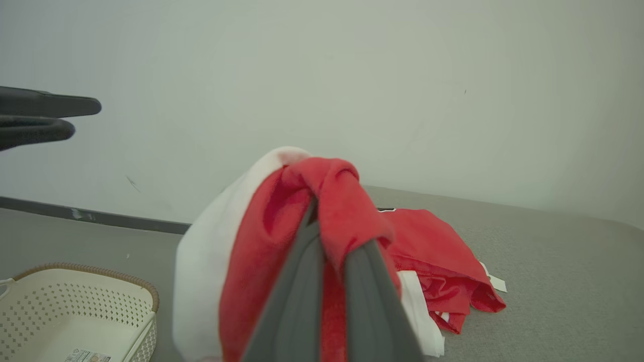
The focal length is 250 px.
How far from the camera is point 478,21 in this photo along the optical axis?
489 mm

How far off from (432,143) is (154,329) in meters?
0.707

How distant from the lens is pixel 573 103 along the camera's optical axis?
0.564 metres

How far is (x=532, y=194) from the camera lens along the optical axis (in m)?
0.695

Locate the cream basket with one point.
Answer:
[76,302]

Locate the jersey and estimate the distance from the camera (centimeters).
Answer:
(433, 246), 28.7 centimeters

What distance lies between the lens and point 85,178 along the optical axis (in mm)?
684

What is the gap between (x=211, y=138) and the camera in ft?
2.062

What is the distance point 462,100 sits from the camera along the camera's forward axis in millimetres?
572

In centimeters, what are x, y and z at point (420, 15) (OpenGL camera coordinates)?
(19.6, 32.8, -48.9)

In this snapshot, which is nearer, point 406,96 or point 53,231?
point 406,96

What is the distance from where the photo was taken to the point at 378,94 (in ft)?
1.876

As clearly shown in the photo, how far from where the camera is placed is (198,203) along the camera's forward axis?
0.726 m

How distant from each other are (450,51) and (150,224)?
3.050 feet

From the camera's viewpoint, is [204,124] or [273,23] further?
[204,124]

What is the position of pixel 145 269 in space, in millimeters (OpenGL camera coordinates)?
(-473, -238, -652)

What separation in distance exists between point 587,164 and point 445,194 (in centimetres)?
38.4

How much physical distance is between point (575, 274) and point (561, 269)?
0.021m

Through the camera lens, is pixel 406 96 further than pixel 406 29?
Yes
